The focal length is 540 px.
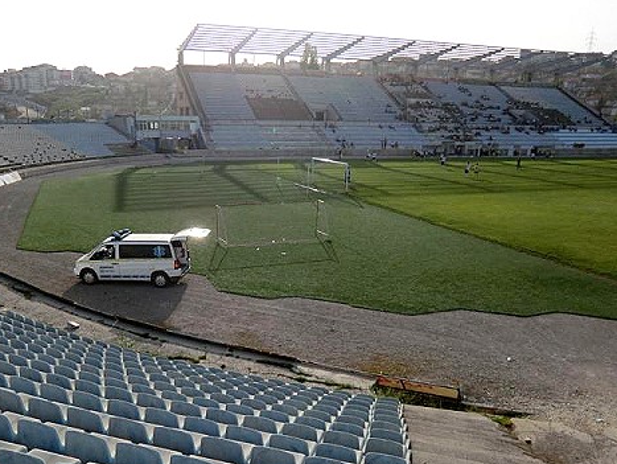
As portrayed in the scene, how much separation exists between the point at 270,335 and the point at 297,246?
9.45 meters

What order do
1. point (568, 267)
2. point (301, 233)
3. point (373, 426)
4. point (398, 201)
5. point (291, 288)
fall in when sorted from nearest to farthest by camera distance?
point (373, 426), point (291, 288), point (568, 267), point (301, 233), point (398, 201)

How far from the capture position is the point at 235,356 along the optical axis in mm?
12819

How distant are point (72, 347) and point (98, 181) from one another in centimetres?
3461

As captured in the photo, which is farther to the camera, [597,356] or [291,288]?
[291,288]

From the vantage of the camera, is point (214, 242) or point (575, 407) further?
point (214, 242)

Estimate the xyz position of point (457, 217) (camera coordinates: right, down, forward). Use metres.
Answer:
(8.38, -0.80, 31.00)

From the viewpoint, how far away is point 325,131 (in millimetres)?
77114

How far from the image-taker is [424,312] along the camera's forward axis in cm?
1585

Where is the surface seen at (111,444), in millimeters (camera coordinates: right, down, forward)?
(-1909, 2064, 5079)

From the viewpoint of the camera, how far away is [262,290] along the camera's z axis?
1744 cm

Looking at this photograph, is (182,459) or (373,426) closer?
(182,459)

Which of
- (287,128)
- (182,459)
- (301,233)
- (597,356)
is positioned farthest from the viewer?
(287,128)

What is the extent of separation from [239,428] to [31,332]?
7.80 metres

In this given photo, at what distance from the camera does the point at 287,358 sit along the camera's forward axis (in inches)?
499

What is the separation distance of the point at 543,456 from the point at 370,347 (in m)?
5.52

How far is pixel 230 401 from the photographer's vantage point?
824cm

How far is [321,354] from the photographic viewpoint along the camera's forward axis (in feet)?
42.9

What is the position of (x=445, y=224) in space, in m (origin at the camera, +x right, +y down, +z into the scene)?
(7.24, -0.41, 29.07)

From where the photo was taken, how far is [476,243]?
80.7 ft

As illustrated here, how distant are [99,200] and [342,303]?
23.0 metres

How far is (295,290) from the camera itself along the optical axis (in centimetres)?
1753

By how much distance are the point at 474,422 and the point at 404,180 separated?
126ft
